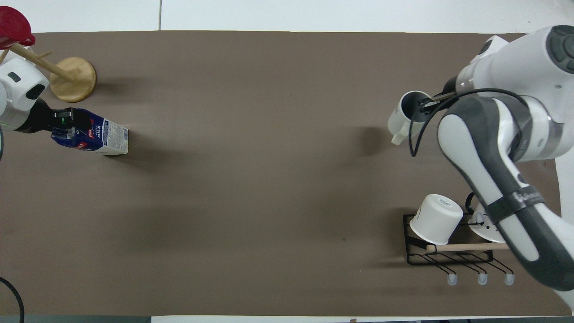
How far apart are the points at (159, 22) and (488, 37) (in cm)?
96.2
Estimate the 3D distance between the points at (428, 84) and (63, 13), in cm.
109.9
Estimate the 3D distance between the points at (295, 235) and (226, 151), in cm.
30.0
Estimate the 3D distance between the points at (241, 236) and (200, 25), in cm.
62.0
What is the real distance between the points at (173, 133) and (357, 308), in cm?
69.5
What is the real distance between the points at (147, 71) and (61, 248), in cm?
54.0
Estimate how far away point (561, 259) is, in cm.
32.4
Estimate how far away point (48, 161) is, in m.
0.851
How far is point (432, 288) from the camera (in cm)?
81.8
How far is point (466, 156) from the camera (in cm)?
41.1
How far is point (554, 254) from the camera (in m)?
0.327
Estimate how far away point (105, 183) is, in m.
0.846
